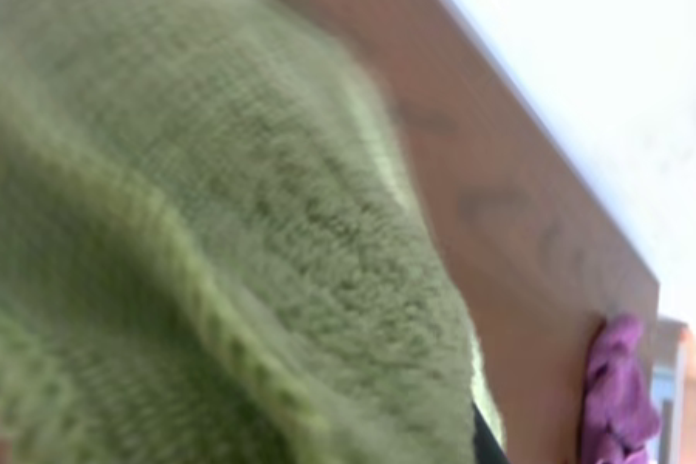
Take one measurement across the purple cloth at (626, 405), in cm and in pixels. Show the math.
Real size ≈ 6.8 cm
Opposite edges: (585, 405), (651, 405)
Apparent size = 651 − 585 = 66 px
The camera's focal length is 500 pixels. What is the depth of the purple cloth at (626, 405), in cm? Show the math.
Distance from the camera = focal length × real size ÷ apparent size = 500 × 6.8 ÷ 66 = 51.5 cm
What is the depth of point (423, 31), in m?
0.275
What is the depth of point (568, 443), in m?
0.485
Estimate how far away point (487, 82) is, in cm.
33.6
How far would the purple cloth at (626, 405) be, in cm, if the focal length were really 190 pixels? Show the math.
Distance from the camera = focal length × real size ÷ apparent size = 190 × 6.8 ÷ 66 = 19.6 cm
